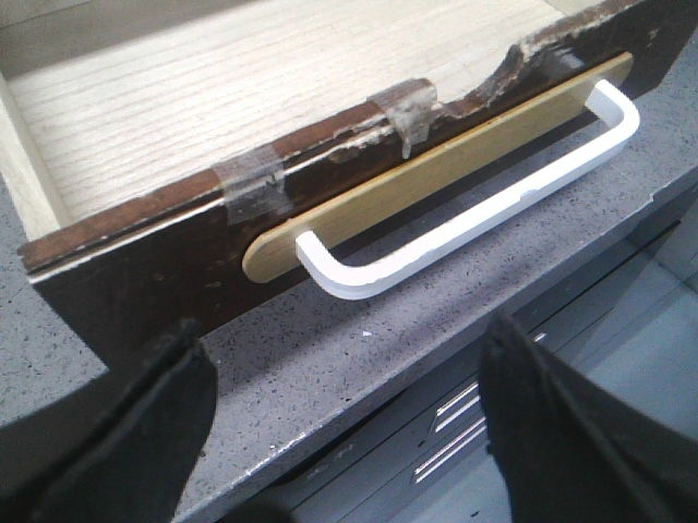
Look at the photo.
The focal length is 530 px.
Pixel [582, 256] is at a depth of 0.380 meters.
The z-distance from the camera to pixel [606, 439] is 0.072 meters.
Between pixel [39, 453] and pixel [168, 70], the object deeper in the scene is pixel [168, 70].
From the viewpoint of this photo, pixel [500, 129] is 0.213 meters away.
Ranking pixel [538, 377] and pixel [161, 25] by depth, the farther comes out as pixel [161, 25].
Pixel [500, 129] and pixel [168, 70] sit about 0.180 meters from each other.
